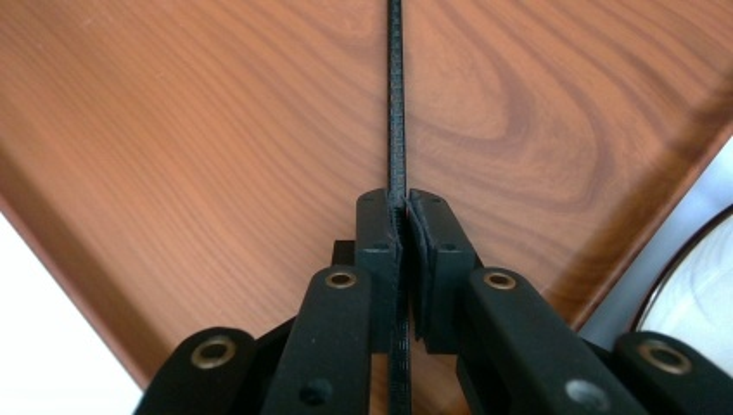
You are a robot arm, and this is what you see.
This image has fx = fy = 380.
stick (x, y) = <396, 104>
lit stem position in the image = Not in view
